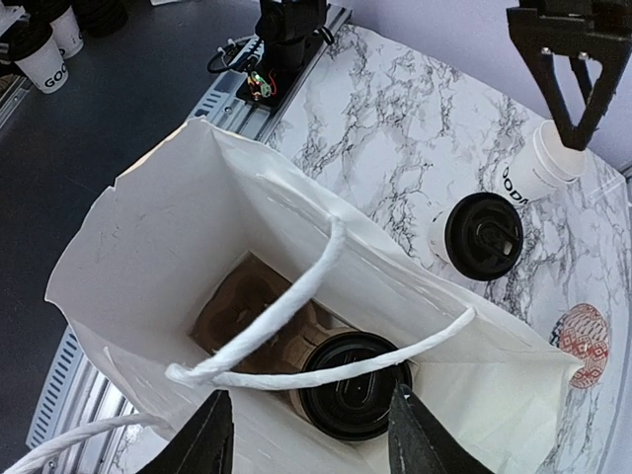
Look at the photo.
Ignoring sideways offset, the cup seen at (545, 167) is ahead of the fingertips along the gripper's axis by 0.291 meters.
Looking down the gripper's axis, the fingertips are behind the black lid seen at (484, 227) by 0.212 meters.
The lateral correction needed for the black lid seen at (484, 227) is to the right.
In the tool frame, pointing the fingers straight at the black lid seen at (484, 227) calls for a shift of 0.172 meters to the right and 0.038 meters down.
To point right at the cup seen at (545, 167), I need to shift 0.301 meters to the right and 0.010 meters up.
